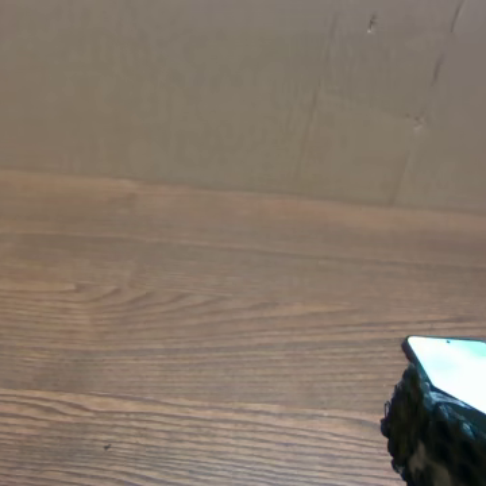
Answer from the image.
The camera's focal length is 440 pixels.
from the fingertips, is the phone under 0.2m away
No.
